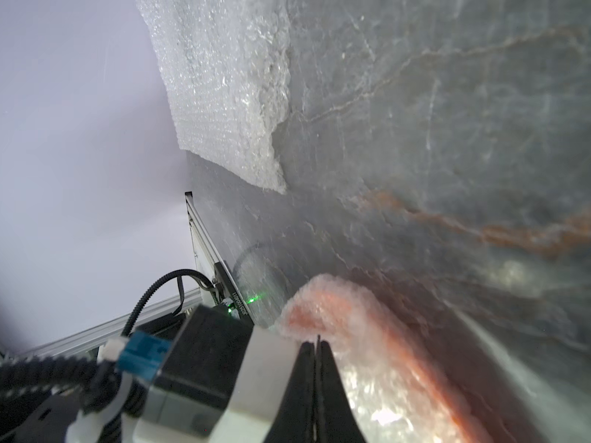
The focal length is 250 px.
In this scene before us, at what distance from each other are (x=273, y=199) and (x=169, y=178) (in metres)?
0.394

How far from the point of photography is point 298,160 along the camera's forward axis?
15.4cm

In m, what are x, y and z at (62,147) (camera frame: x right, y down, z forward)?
(-0.357, -0.107, 0.401)

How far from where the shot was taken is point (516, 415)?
0.081 metres

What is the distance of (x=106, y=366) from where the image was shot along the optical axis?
0.093 meters

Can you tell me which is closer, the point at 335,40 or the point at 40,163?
the point at 335,40

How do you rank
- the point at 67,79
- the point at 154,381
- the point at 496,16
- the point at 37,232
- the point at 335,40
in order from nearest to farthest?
1. the point at 496,16
2. the point at 154,381
3. the point at 335,40
4. the point at 67,79
5. the point at 37,232

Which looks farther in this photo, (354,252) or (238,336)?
(354,252)

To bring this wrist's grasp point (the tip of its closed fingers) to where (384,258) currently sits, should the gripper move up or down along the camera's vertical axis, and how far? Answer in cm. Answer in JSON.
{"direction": "up", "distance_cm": 3.4}

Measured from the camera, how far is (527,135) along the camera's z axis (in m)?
0.063

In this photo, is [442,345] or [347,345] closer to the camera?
[442,345]

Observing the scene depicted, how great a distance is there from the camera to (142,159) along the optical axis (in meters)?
0.464

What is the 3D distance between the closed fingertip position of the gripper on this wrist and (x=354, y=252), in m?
0.055

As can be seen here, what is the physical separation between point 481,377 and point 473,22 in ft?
0.362

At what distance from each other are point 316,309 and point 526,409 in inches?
3.65

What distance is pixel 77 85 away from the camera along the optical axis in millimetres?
376

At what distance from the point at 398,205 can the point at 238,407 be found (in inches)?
3.49

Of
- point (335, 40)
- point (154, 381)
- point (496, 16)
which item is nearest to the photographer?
point (496, 16)

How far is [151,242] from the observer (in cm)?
56.0

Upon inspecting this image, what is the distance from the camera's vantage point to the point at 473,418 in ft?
0.306

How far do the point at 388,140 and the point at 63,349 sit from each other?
76.9 cm

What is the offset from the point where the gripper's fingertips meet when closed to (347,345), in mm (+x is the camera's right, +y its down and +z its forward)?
(21, 10, 32)

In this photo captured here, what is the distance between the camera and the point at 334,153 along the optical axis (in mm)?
126

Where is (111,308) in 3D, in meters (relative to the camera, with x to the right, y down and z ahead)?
(-0.412, 0.182, 0.584)

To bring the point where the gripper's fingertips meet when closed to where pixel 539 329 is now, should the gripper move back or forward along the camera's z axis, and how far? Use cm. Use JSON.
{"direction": "back", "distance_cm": 2.5}

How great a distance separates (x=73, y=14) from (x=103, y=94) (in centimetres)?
9.0

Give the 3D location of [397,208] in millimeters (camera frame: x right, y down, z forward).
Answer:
(43, -5, 102)
